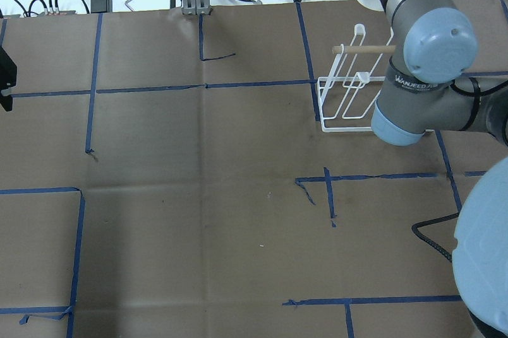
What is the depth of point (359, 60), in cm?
98.9
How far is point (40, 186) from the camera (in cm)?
90.4
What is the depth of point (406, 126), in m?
0.611
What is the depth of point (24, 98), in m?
0.995
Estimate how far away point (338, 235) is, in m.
0.828
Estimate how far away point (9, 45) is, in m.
1.066
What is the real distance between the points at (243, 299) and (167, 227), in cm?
19.7
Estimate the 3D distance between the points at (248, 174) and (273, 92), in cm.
20.7
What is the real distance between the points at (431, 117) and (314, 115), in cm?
35.2
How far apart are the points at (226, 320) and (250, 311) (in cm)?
4.5
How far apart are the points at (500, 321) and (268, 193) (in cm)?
60.9
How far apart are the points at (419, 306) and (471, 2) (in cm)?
74.6
